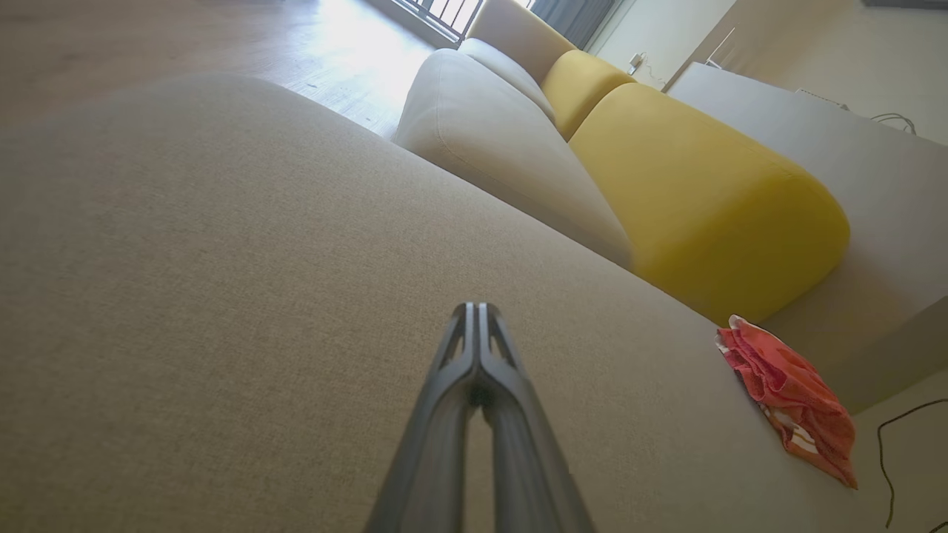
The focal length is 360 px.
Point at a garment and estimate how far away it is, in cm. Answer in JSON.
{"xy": [793, 391], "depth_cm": 43.1}
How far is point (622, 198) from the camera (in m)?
1.069
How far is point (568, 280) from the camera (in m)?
0.409
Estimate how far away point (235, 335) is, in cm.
18.3
